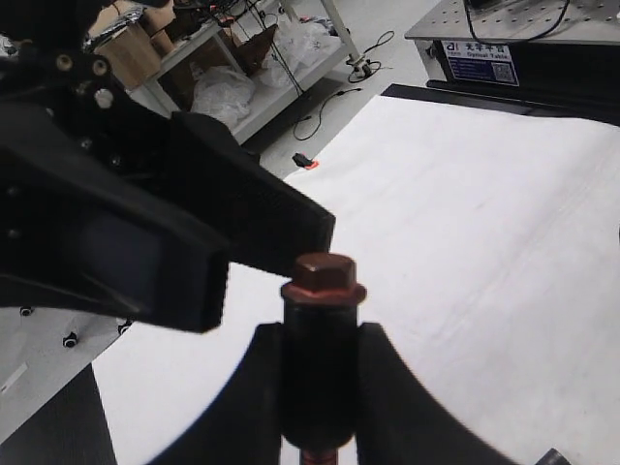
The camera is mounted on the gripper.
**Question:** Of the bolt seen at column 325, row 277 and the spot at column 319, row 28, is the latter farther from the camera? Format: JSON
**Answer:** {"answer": true}

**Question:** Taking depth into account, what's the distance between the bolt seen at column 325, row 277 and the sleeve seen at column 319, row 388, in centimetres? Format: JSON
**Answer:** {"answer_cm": 2.4}

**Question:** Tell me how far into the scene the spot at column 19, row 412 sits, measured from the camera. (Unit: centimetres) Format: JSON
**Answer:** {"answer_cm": 194.5}

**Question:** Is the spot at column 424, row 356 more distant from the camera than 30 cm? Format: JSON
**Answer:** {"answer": true}

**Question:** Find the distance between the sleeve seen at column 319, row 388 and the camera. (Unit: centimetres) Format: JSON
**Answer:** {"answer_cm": 10.4}

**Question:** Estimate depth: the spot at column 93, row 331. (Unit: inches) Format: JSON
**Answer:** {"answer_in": 80.8}

